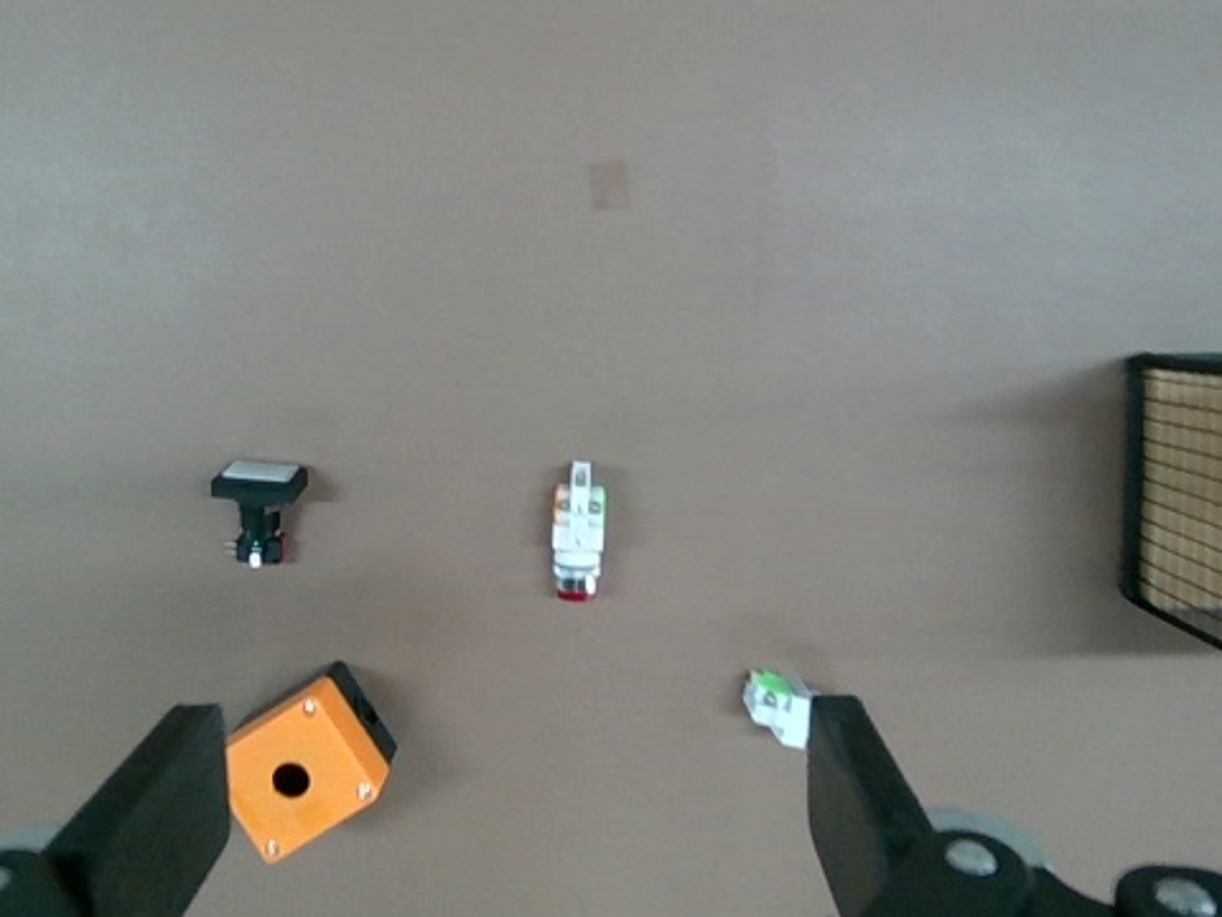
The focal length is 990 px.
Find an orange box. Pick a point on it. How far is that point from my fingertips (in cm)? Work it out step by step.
Where the fingertips would meet: pixel (524, 723), depth ≈ 16.4 cm
Orange box: pixel (306, 762), depth ≈ 56.1 cm
Ahead = object depth - fingertip depth = 56.1 - 16.4 = 39.7 cm
Right of the fingertips ≈ -14.9 cm
Down from the fingertips ≈ 17.4 cm
Total distance = sqrt(ahead^2 + right^2 + down^2) = sqrt(39.7^2 + (-14.9)^2 + 17.4^2) = 45.8 cm
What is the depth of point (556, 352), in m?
0.613
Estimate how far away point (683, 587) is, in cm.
62.0
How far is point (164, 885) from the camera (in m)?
0.128
